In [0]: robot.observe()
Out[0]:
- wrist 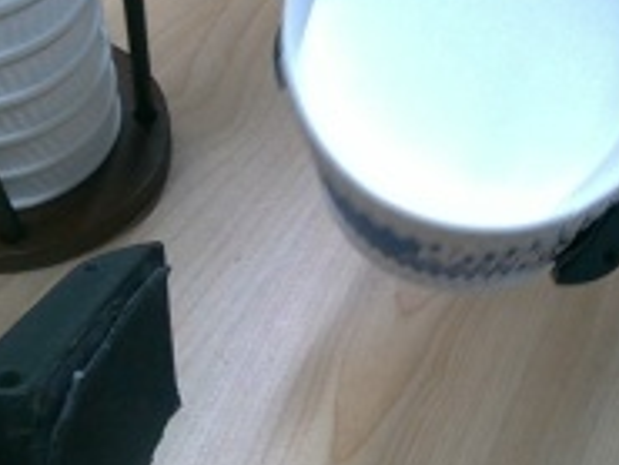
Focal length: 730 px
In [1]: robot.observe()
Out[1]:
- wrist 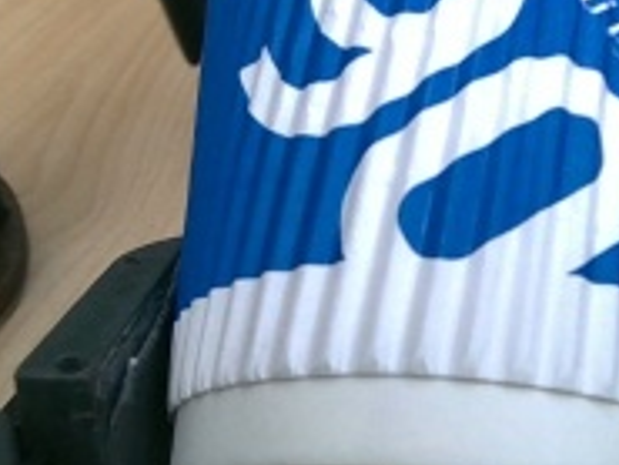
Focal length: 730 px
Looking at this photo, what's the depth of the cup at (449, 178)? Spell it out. two inches
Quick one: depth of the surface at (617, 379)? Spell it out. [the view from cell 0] nine inches
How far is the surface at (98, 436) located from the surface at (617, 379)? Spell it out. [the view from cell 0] eight inches
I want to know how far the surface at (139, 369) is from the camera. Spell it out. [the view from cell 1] three inches
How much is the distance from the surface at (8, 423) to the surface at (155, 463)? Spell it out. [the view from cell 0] six inches
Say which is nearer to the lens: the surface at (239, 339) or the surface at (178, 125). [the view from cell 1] the surface at (239, 339)
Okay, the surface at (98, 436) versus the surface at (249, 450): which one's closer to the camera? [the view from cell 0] the surface at (98, 436)
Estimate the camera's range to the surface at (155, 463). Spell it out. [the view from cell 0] eight inches
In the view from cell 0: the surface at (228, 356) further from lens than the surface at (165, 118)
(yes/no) no
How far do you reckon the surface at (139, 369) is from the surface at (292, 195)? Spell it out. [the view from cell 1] one inch
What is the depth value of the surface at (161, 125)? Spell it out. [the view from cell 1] thirteen inches
